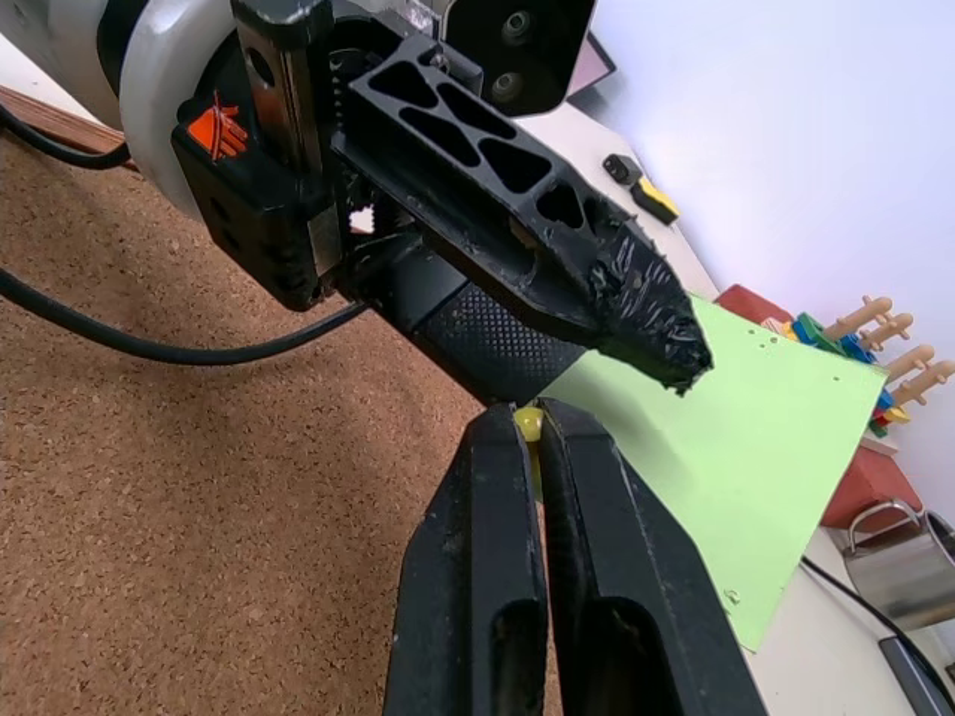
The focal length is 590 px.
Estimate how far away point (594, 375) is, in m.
0.132
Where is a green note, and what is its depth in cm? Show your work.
Position in the image: (743, 455)
Edges: (556, 381), (821, 512)
Apparent size = sqrt((821 - 556)^2 + (512 - 381)^2) = 296 px
True size: about 5.8 cm
Depth = focal length * true size / apparent size = 590 * 5.8 / 296 = 11.6 cm
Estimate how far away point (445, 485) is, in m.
0.075
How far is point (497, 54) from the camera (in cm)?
15.1
